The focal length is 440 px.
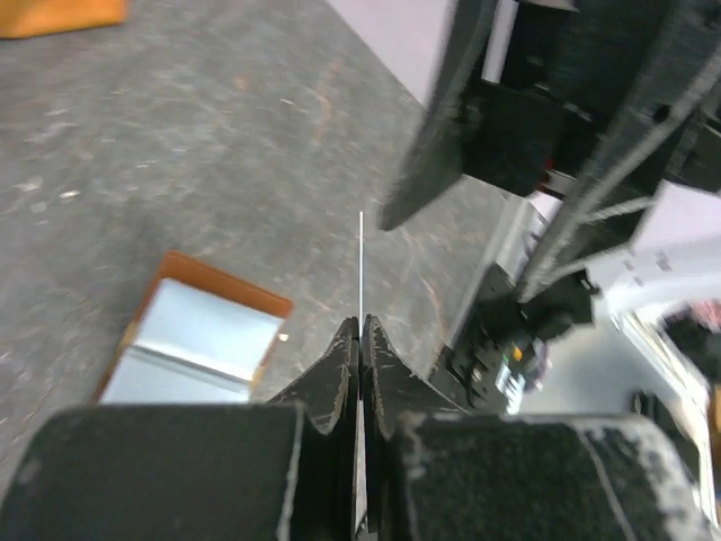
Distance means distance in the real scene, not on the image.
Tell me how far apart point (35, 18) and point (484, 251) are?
0.552m

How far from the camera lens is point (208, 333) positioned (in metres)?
0.322

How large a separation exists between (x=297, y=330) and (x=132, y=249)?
6.07 inches

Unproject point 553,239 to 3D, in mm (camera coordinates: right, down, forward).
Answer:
(67, -12, 157)

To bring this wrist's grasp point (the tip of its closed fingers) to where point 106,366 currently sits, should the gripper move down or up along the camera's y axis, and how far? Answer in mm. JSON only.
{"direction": "down", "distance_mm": 47}

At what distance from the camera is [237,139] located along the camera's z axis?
455 millimetres

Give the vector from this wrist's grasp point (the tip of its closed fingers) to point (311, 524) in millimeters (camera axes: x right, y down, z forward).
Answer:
(-4, 7, -103)

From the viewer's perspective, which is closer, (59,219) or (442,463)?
(442,463)

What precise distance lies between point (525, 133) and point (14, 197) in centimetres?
34.8

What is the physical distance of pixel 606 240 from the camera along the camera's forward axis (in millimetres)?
192

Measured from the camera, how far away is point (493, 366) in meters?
0.531

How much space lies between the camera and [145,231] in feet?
1.185

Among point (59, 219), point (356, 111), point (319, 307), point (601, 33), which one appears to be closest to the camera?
point (601, 33)

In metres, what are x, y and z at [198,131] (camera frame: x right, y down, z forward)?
(-0.166, -0.138, 0.432)

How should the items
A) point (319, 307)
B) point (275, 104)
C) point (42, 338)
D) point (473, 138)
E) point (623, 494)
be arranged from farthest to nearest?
point (275, 104) → point (319, 307) → point (42, 338) → point (473, 138) → point (623, 494)

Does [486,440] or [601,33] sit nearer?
[486,440]

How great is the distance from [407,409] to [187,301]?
10.42 inches

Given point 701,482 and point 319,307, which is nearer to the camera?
point 319,307

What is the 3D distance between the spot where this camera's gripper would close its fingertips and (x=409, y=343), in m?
0.341

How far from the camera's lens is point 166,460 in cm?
3.1

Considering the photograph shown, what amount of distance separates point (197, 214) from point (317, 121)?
21.5cm

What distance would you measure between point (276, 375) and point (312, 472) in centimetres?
34.7

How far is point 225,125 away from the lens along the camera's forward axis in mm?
453

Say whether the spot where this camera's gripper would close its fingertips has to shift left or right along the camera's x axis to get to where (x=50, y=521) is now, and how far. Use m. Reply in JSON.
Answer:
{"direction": "left", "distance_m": 0.019}

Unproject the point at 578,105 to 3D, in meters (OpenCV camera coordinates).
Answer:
(0.094, -0.074, 0.195)

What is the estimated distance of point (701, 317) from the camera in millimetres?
960

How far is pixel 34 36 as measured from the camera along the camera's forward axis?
0.372m
